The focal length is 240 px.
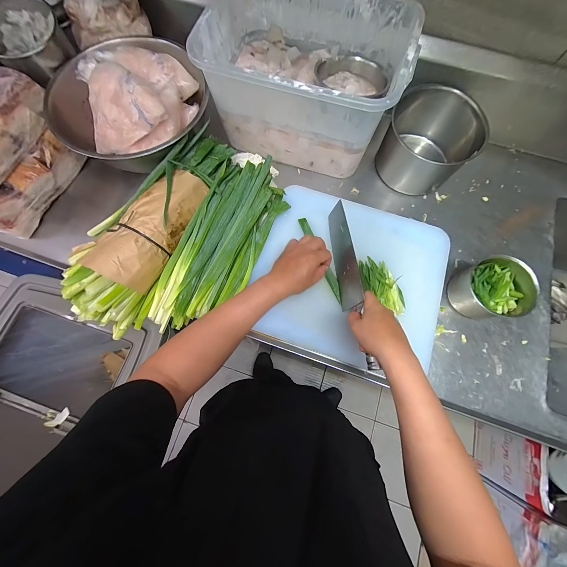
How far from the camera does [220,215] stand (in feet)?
1.72

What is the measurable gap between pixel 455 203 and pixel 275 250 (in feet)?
1.51

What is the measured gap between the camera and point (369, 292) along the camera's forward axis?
420mm

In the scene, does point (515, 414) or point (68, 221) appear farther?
point (68, 221)

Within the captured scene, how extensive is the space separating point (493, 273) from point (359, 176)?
380mm

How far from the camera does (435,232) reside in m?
0.54

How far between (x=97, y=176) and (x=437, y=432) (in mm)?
890

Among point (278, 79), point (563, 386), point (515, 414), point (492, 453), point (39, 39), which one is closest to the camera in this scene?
point (278, 79)

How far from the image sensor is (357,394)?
3.937 feet

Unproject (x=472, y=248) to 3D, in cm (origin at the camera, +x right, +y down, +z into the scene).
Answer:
(43.7, -8.1, 56.3)

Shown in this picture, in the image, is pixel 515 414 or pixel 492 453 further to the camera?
pixel 492 453

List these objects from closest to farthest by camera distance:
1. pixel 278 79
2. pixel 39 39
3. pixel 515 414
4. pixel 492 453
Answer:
1. pixel 278 79
2. pixel 515 414
3. pixel 39 39
4. pixel 492 453

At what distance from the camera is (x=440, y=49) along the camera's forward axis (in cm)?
53.7

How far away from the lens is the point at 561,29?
45.5 cm

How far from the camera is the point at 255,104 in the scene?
47.8 centimetres

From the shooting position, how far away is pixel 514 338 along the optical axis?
51.2cm

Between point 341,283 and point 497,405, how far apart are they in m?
0.38

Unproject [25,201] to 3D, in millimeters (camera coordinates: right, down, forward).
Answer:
(-537, -171, 508)

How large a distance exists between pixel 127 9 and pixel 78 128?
0.30 m

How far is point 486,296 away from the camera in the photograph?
46.3cm

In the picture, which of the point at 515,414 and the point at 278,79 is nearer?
the point at 278,79

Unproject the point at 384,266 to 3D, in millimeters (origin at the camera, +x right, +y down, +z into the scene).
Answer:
(212, -35, 509)

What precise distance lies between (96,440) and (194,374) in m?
0.12
